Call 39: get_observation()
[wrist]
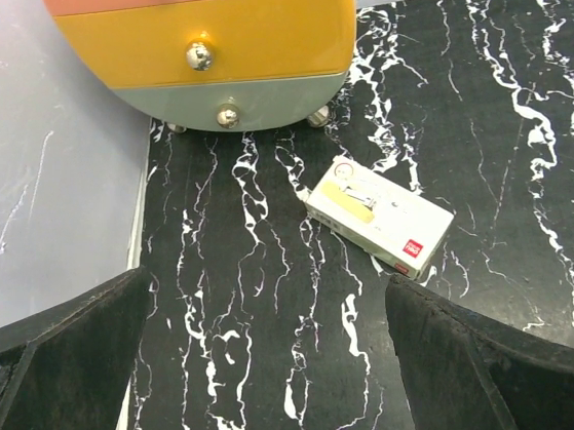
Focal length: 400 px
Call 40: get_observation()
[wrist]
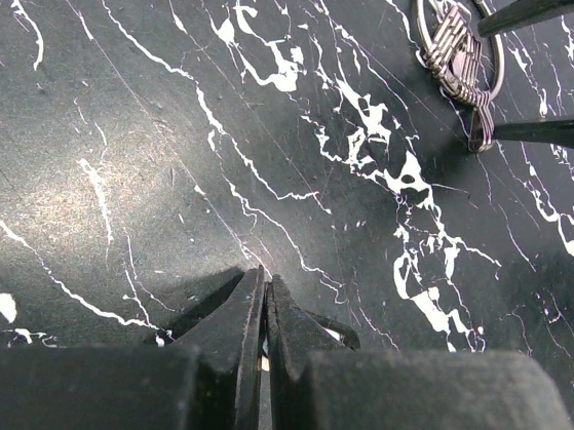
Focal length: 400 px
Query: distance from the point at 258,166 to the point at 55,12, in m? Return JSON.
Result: {"estimate_m": 0.084}
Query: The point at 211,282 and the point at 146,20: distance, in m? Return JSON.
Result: {"estimate_m": 0.097}
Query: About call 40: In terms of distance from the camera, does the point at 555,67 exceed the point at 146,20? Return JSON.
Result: {"estimate": true}
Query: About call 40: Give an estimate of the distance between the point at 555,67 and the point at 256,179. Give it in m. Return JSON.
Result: {"estimate_m": 0.288}
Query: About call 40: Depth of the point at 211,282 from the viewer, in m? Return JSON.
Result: {"estimate_m": 0.142}
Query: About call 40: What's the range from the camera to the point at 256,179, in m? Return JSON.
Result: {"estimate_m": 0.158}
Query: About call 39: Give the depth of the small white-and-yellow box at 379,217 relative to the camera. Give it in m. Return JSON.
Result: {"estimate_m": 0.341}
